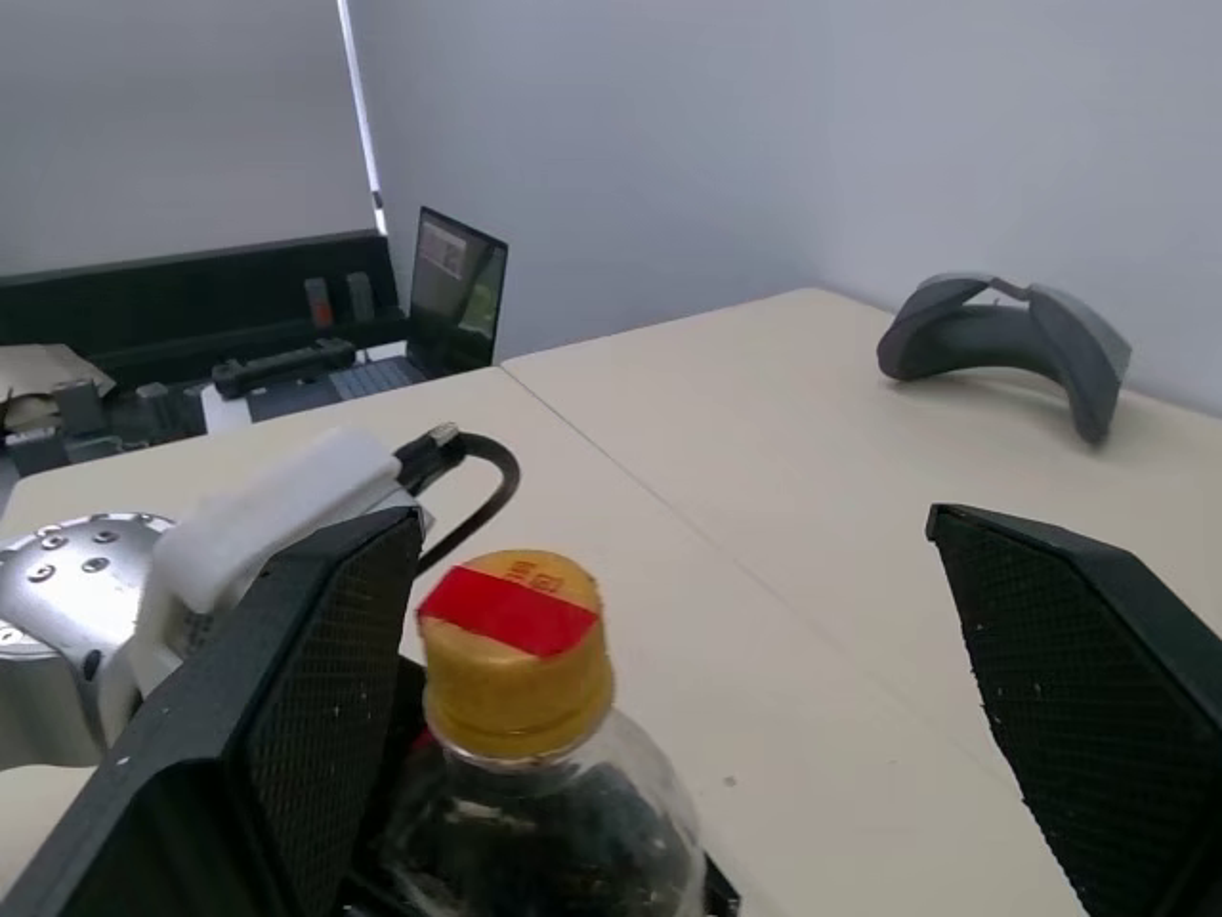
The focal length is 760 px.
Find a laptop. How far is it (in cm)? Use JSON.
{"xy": [461, 258], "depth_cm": 88.0}
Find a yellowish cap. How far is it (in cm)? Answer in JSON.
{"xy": [510, 621], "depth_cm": 11.4}
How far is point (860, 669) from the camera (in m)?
0.340
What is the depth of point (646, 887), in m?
0.124
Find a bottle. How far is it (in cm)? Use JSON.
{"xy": [541, 807], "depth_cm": 12.0}
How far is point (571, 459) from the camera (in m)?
0.530
